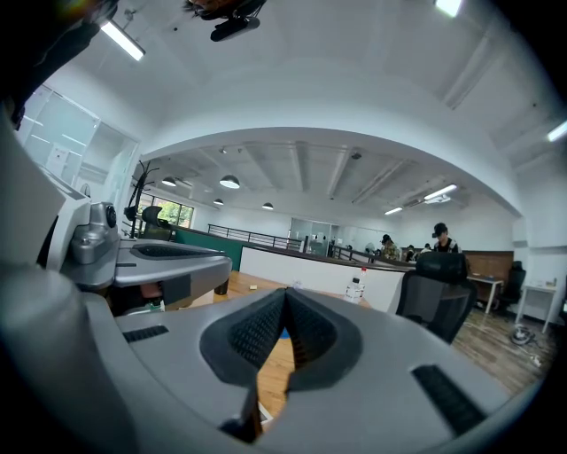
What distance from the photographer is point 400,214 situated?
466.5 cm

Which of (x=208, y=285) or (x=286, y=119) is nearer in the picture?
(x=208, y=285)

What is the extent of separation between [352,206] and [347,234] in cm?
119.6

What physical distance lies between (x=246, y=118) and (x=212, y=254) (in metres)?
1.64

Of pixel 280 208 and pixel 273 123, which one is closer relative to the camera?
pixel 273 123

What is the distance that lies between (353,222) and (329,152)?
3021 mm

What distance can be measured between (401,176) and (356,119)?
11.114ft

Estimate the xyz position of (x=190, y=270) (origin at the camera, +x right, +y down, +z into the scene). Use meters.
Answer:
(-0.075, 0.037, 0.090)

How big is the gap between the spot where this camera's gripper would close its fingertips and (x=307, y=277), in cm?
87.6

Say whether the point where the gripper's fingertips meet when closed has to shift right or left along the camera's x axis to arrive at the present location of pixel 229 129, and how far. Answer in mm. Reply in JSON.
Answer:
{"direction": "left", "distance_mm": 601}

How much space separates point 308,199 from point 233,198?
3548mm

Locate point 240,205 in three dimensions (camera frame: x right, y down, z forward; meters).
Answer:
(-2.102, -0.875, 6.052)

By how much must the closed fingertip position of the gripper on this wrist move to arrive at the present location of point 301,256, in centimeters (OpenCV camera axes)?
(12.3, 18.0, 82.5)

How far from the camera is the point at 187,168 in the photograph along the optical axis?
460.5cm

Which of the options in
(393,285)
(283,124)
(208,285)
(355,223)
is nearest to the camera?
(208,285)

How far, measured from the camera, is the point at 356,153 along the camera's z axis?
2.22 m

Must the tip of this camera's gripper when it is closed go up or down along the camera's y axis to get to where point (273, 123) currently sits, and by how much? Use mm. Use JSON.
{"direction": "up", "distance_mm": 1041}

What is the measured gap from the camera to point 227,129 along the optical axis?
123.7 cm

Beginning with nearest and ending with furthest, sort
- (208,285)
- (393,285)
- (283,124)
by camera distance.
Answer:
(208,285), (393,285), (283,124)

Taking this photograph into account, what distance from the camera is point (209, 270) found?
0.353 ft

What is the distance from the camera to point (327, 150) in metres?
3.17

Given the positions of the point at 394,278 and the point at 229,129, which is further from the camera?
the point at 229,129

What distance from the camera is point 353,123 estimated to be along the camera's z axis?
997mm

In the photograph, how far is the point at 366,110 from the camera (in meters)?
0.99

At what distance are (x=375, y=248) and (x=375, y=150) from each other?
484.6cm

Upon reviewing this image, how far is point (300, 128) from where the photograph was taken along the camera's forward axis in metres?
1.09

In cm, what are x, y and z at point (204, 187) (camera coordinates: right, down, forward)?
(-357.0, -160.1, 525.3)
